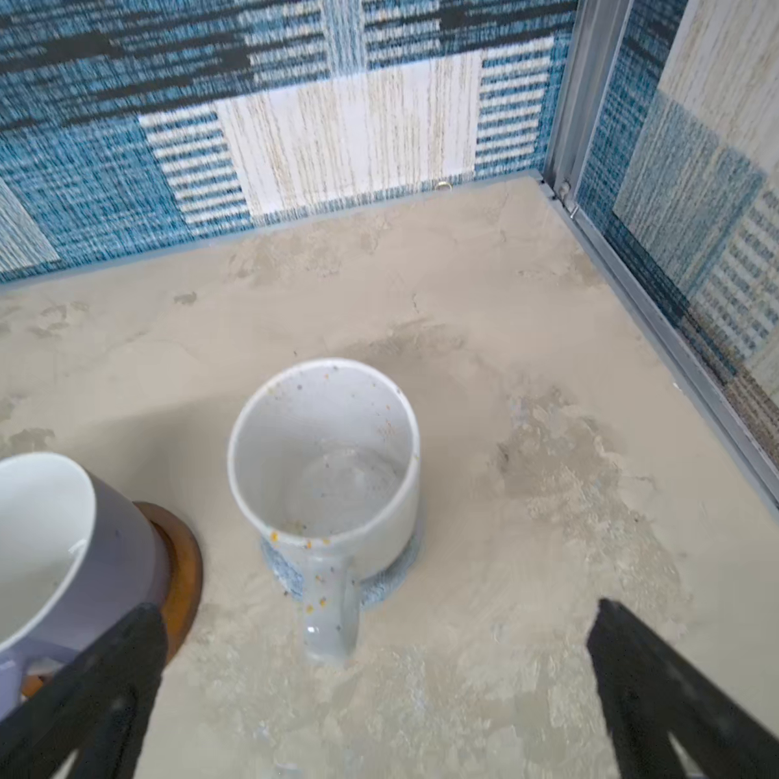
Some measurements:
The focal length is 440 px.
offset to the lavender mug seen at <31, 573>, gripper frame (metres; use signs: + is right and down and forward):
[-0.201, 0.115, 0.116]
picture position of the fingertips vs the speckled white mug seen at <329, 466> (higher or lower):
lower
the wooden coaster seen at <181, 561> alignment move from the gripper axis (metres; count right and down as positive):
[-0.124, 0.124]
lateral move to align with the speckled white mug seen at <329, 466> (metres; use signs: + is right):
-0.034
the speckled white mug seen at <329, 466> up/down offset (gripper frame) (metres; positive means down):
0.086
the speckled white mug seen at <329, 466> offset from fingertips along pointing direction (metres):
0.175
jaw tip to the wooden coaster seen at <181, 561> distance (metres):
0.221
